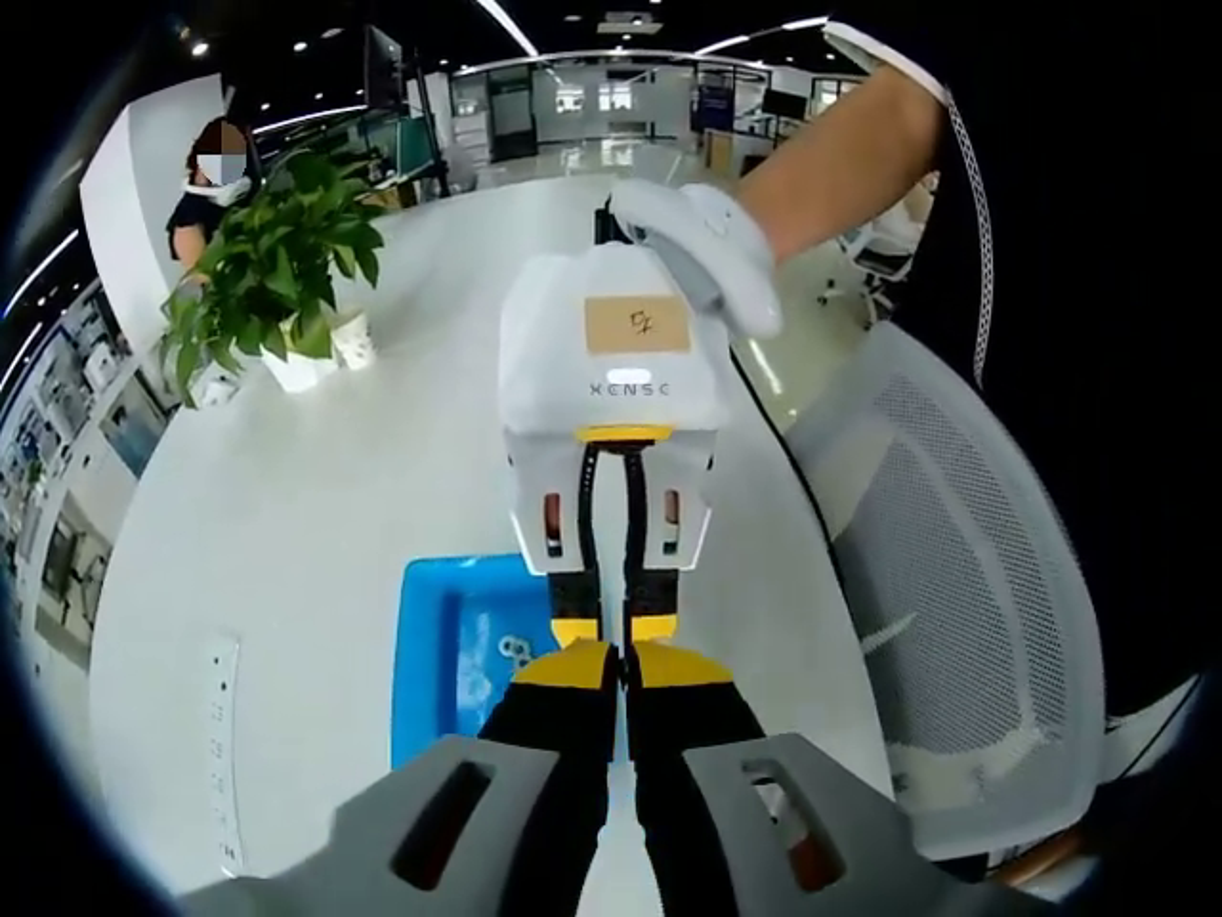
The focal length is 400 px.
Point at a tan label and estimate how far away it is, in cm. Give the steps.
Position in the image: (621, 323)
Opposite edges: (587, 325), (688, 325)
Apparent size = 688 - 587 = 101 px
True size: about 2.5 cm
Depth = focal length * true size / apparent size = 400 * 2.5 / 101 = 9.9 cm
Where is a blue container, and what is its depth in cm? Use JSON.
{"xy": [472, 612], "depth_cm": 27.9}
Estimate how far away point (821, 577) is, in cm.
29.0
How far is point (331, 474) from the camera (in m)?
0.37
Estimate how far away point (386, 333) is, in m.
0.55
